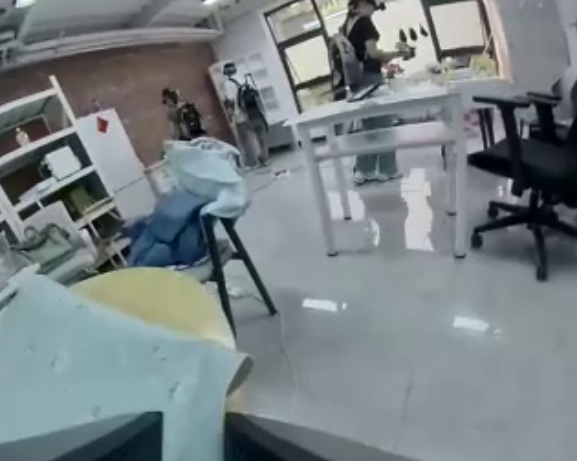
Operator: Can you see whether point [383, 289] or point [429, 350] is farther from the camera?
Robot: point [383, 289]
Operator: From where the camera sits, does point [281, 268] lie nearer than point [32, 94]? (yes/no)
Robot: yes
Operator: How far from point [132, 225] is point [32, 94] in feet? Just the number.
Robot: 9.1
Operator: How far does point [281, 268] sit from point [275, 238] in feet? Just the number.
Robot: 1.4
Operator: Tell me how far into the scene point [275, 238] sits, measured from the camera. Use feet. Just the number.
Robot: 7.0
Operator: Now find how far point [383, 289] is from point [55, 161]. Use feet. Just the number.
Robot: 8.9
